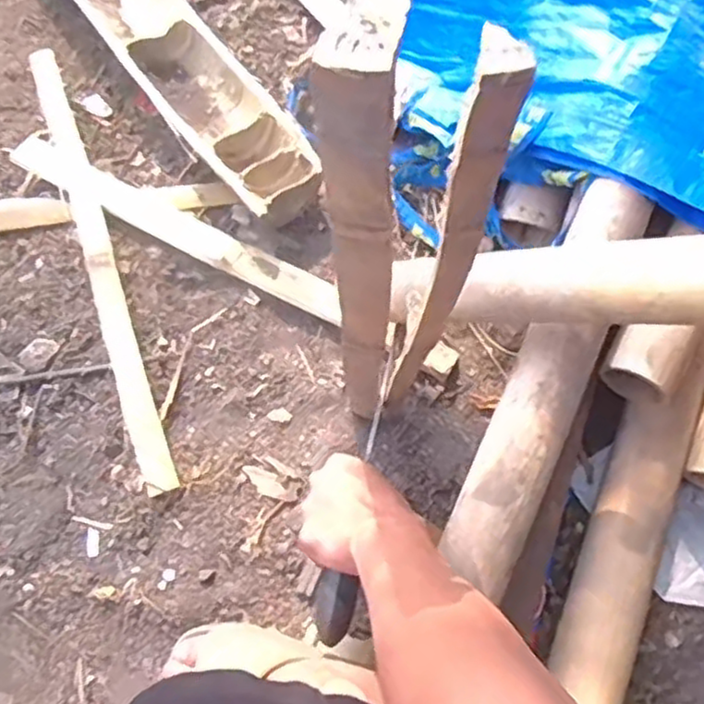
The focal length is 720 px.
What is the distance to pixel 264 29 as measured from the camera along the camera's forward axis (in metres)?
0.888

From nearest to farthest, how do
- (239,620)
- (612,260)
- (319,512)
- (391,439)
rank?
1. (612,260)
2. (319,512)
3. (239,620)
4. (391,439)

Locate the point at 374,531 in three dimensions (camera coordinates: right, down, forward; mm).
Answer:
(15, 119, 479)

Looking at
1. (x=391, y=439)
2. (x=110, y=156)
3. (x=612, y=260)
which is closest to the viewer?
(x=612, y=260)

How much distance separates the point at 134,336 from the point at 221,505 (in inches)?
7.59

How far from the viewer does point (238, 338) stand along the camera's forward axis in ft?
2.457

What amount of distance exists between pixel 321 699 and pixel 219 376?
1.208 ft

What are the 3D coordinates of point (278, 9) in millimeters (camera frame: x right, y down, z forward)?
(-92, -428, 904)

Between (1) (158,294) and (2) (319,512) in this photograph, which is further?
(1) (158,294)

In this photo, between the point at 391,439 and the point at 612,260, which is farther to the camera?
the point at 391,439

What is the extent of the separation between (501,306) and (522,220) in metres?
0.222

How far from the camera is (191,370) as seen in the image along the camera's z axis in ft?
2.426

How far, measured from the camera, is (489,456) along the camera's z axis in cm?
55.0

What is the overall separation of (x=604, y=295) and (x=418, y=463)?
29.1 centimetres

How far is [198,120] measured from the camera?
82.8 cm

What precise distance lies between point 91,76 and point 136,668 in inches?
26.21

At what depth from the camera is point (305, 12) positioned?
0.897 m

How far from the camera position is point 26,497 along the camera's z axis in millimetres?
696

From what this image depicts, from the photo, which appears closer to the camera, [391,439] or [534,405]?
[534,405]

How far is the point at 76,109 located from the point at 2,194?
5.32 inches

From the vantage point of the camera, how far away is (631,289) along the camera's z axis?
46.1cm

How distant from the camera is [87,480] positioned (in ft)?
2.289

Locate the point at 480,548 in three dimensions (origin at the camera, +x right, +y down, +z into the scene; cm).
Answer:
(9.2, 14.0, 51.6)
